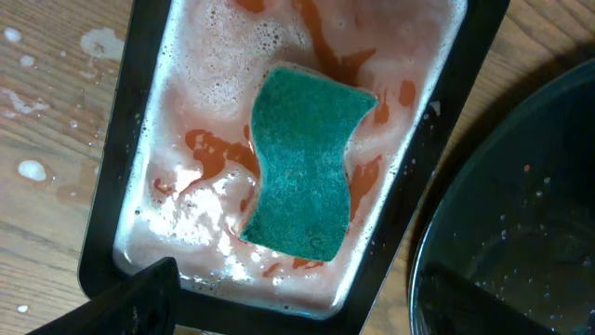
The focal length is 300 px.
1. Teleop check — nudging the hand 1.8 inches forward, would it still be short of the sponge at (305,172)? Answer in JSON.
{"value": true}
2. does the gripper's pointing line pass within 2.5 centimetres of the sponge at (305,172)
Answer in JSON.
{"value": true}
